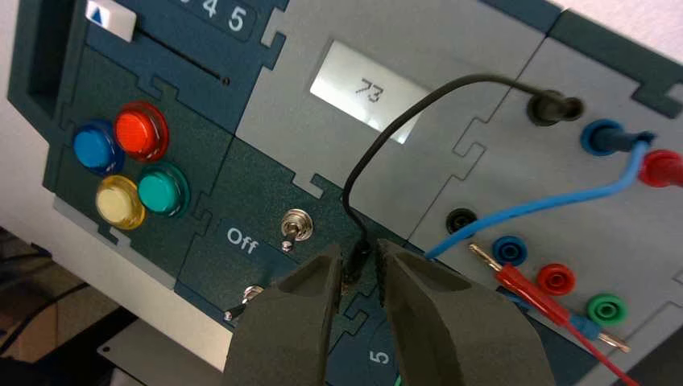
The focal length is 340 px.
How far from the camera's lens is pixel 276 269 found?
0.185 metres

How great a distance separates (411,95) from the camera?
14.6cm

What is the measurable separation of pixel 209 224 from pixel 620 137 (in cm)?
18.8

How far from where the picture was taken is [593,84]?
127 mm

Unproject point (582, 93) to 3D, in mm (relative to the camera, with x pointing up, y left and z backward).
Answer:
(37, -92, -129)

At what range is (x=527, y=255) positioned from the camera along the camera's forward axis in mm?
148

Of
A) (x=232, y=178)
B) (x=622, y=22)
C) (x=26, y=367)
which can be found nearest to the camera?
(x=622, y=22)

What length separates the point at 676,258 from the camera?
0.438 feet

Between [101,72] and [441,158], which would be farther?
[101,72]

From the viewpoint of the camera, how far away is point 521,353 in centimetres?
7.1

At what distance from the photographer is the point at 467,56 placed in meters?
0.137

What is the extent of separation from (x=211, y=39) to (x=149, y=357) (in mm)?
554

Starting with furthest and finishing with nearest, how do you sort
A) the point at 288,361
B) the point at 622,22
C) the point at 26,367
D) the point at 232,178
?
1. the point at 26,367
2. the point at 232,178
3. the point at 622,22
4. the point at 288,361

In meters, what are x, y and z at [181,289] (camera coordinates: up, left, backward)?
(-0.060, 0.096, -0.208)

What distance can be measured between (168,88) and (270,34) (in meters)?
0.063

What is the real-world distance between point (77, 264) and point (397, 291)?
1.273 ft

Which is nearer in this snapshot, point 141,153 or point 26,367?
point 141,153

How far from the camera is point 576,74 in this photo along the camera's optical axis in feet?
0.420

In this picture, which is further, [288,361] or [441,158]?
[441,158]

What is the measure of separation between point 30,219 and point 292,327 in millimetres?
433

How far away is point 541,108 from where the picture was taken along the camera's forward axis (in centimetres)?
12.8

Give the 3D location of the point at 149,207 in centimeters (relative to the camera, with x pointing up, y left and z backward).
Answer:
(-0.9, 10.4, -18.7)

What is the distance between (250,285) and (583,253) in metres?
0.162
